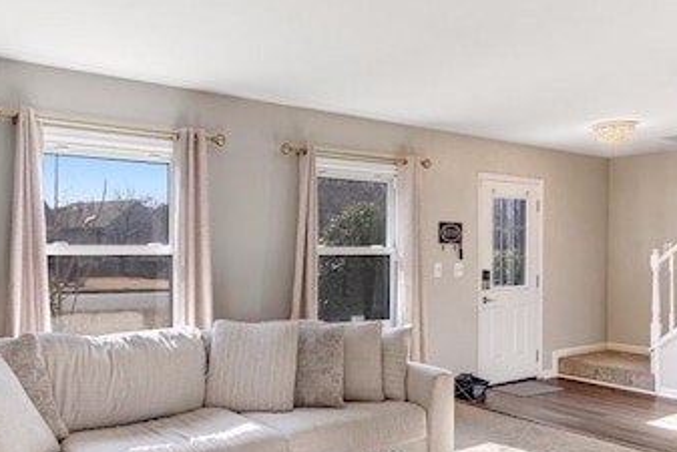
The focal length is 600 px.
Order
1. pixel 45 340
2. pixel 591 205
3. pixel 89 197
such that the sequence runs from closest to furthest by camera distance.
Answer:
pixel 45 340 < pixel 89 197 < pixel 591 205

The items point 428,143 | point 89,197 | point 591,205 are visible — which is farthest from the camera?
point 591,205

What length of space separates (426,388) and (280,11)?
2.22 meters

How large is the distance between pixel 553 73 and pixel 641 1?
3.44 feet

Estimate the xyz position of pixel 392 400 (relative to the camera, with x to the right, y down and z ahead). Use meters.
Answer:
(0.32, 1.06, 3.55)

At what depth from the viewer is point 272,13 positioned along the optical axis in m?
2.81

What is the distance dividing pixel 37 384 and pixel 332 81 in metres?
2.48

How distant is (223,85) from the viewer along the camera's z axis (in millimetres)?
3972

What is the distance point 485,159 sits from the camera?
5840 millimetres

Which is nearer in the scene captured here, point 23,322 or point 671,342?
point 23,322

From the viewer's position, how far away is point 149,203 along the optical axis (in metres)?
3.91

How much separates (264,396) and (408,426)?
0.85m

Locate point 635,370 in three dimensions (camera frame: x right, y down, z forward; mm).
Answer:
(2828, 1400, 5768)

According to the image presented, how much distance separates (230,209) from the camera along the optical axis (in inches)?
164

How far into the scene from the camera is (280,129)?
446 cm

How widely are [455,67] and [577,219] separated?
3688 millimetres

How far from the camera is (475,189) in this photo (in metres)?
5.74

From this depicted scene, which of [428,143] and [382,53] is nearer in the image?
[382,53]

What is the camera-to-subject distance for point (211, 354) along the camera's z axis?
11.1 ft

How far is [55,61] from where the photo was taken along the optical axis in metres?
3.45

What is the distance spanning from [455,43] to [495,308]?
3.32 m

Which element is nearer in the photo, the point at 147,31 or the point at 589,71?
the point at 147,31

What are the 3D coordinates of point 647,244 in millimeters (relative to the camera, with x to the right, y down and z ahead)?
(3311, 221, 6628)
